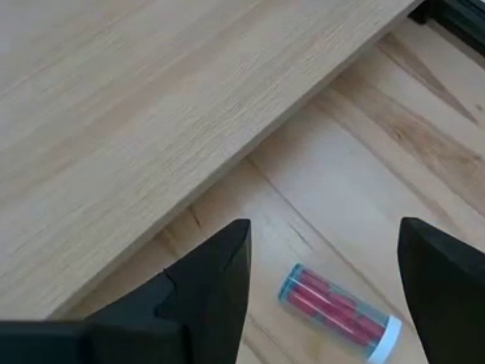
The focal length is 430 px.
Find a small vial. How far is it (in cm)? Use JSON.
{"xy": [366, 327], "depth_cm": 21.7}
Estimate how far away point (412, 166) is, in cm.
26.9
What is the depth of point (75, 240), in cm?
20.4
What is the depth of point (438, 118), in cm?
28.2
